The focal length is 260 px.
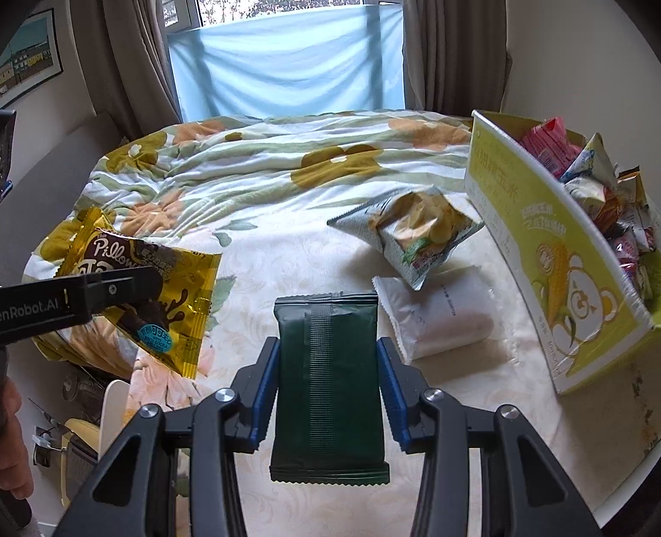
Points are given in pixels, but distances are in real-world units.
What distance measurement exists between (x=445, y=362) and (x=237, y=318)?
181 millimetres

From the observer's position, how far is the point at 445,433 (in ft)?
0.18

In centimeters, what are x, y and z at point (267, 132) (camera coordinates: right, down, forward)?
(-23.5, -51.0, 87.4)

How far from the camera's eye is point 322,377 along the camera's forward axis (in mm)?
103

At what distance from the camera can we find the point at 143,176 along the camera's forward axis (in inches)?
30.39

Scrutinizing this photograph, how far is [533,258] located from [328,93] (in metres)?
1.37

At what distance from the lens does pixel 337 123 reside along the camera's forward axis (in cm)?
87.0

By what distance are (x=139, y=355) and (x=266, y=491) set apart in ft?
0.57

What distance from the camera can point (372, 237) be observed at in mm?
224

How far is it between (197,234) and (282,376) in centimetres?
26.7

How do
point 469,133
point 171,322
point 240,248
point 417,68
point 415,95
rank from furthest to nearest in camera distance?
point 415,95
point 417,68
point 469,133
point 240,248
point 171,322

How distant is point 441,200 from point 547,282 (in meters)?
0.12

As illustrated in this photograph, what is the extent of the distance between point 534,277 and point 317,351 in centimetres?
21.2

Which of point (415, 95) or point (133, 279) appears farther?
point (415, 95)

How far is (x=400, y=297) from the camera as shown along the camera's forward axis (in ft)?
0.64

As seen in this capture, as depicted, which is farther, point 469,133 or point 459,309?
point 469,133

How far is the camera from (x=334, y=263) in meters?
0.25

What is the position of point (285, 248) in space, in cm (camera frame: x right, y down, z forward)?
(-4.6, -2.1, 26.8)

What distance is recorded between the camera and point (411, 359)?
0.18m

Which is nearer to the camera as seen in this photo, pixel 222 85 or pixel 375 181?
pixel 375 181

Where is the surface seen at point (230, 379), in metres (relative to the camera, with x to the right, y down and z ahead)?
(-0.081, 0.090, 0.191)

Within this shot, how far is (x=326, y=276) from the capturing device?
0.24 metres

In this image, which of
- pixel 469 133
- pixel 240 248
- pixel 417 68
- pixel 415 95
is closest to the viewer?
pixel 240 248
